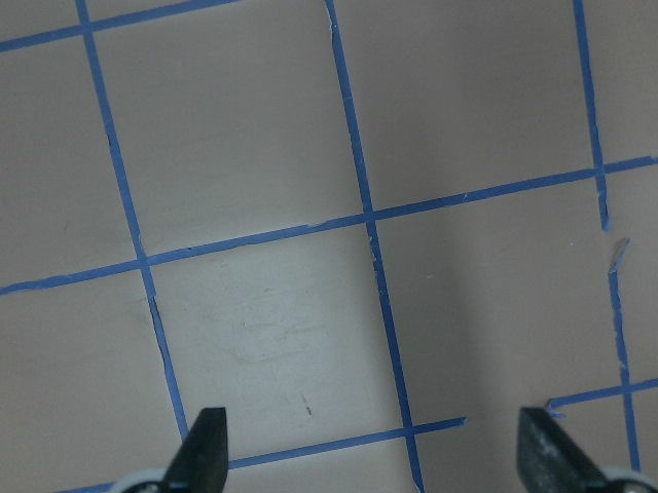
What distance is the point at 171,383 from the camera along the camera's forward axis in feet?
1.691

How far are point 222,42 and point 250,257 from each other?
0.711 ft

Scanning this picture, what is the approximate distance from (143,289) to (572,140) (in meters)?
0.470

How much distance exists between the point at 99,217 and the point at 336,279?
25.4 cm

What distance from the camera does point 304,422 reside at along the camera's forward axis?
522mm

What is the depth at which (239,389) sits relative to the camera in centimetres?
51.7

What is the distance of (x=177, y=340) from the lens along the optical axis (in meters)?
0.509

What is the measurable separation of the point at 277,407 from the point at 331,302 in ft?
0.429

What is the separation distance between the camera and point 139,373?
1.685ft

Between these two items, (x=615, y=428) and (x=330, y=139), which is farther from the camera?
(x=615, y=428)

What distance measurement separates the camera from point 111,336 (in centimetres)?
50.8

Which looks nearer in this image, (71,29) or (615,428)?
(71,29)

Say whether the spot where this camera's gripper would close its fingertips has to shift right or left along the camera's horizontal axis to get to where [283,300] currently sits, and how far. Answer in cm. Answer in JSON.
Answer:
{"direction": "left", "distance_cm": 6.4}

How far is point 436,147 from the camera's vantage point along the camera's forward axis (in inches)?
19.18

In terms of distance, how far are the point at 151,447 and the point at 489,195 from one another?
1.492 ft

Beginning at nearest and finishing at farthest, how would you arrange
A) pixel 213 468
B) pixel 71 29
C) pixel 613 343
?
1. pixel 213 468
2. pixel 71 29
3. pixel 613 343

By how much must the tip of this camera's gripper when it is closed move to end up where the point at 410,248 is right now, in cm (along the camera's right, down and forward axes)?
(7.0, -5.8, 33.9)

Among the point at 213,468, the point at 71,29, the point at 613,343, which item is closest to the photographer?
the point at 213,468

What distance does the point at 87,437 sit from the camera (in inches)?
20.54

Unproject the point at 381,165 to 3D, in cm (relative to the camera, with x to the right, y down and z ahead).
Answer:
(5.1, -8.5, 48.9)

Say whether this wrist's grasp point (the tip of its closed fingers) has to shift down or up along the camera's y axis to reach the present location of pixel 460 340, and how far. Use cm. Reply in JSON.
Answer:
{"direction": "down", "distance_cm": 4.2}

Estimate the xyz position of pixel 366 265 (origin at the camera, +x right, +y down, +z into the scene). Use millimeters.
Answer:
(37, 18, 501)

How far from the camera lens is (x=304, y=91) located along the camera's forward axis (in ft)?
1.573

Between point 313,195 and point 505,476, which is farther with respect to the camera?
point 505,476

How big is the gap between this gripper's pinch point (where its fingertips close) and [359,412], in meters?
0.381

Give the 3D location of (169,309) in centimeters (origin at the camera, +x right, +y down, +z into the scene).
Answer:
(-17.2, 6.5, 50.5)

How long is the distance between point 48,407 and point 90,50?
1.243 ft
